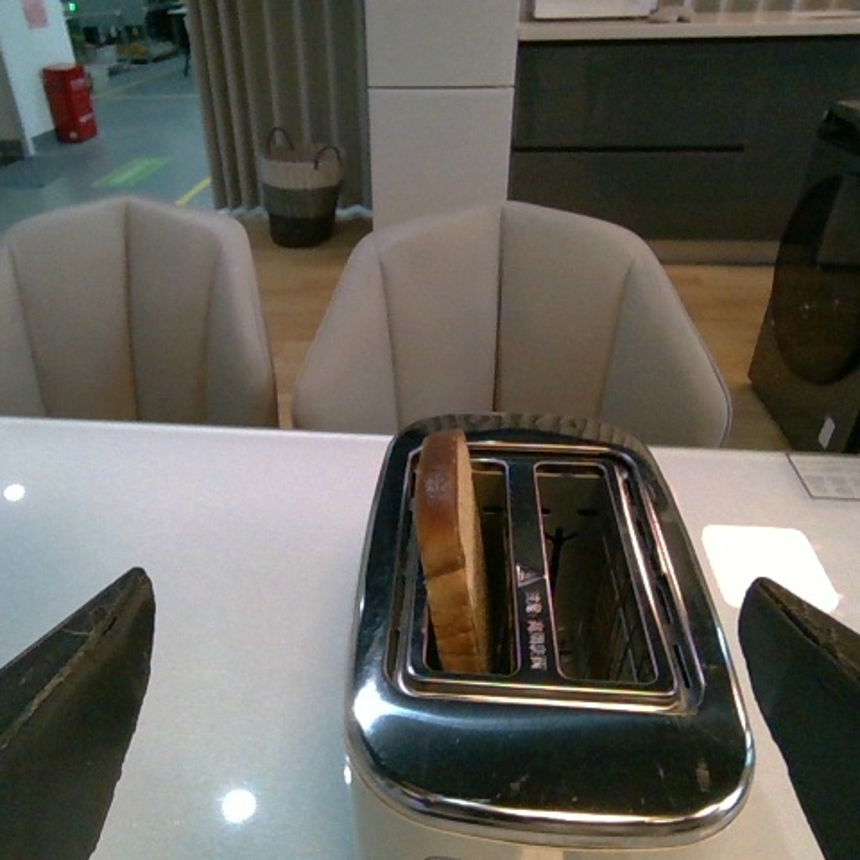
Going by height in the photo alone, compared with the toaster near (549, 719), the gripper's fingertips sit higher.
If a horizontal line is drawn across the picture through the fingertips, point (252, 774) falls below it.
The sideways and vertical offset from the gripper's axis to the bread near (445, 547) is 2 cm to the right and 12 cm down.
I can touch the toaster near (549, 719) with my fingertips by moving 5 cm to the right, 15 cm down and 10 cm forward.
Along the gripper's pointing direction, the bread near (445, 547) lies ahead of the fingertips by 16 cm.
